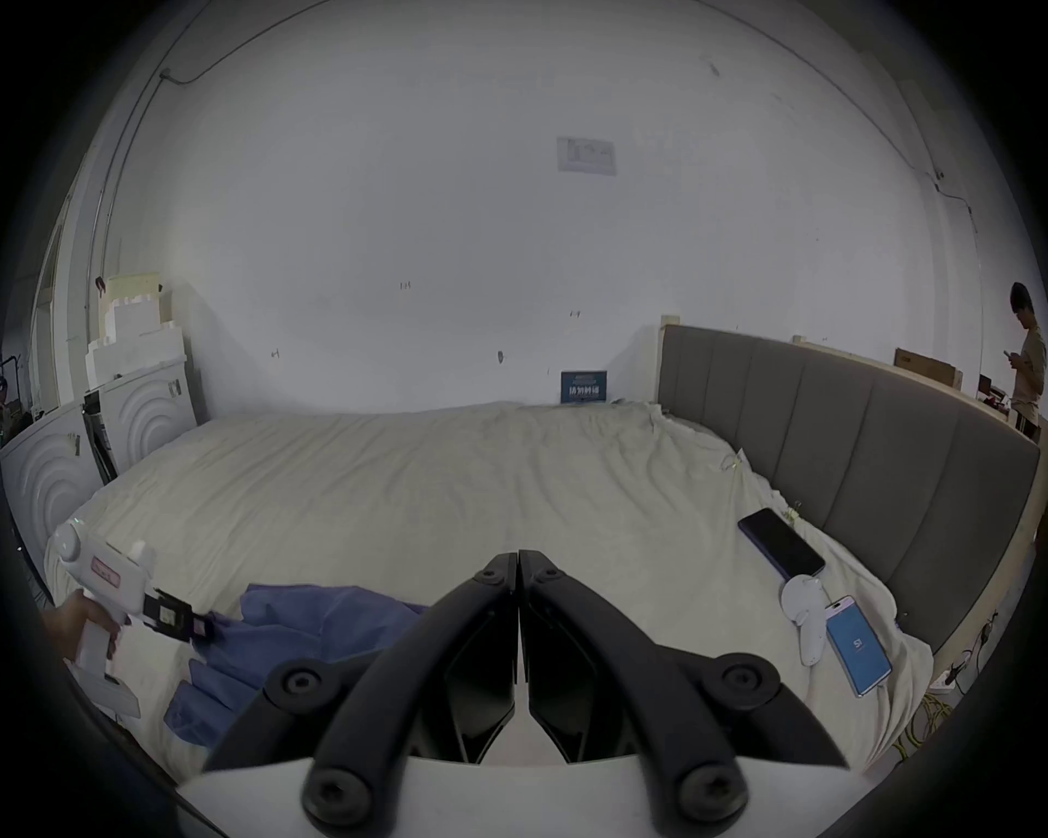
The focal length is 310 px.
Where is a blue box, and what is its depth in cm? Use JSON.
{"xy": [584, 385], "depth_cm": 116.0}
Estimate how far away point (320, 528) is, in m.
0.442
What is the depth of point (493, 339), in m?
1.088
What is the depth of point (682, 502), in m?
0.500
